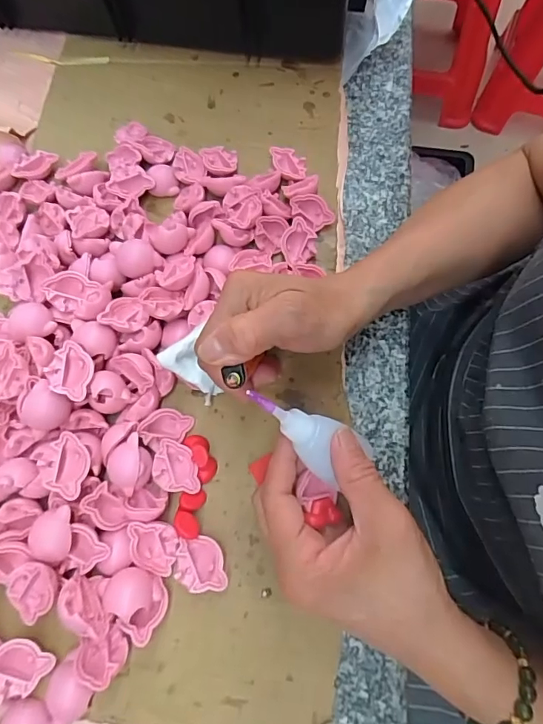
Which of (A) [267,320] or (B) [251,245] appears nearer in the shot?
(A) [267,320]

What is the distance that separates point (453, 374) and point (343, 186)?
0.186 metres

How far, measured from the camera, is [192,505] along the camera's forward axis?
0.311m

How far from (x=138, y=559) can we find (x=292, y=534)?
4.31 inches

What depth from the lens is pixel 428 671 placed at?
0.255 meters

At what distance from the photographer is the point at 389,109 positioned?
0.401 meters

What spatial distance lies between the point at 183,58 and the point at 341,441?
0.390 meters

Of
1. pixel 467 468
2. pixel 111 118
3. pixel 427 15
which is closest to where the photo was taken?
pixel 467 468

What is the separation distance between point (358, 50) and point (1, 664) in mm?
541

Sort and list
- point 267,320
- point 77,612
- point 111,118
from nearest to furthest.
point 267,320 → point 77,612 → point 111,118

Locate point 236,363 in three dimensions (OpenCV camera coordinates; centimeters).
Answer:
(-1.9, -0.2, 25.0)

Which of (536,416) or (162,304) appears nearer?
(536,416)

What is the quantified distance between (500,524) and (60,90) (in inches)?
20.59

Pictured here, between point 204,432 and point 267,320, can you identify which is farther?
point 204,432

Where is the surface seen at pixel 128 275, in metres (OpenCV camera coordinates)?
(-0.105, -0.067, 0.339)

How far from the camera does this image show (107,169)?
385 millimetres

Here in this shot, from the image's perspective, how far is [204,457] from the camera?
0.318 m

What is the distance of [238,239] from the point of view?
0.348m

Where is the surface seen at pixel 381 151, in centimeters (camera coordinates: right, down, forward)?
(9.8, -19.0, 38.8)

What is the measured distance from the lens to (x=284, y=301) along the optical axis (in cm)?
24.8

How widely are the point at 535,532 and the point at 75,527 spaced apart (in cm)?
25.3

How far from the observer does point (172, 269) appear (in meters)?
0.338

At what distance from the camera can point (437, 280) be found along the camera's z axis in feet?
1.055
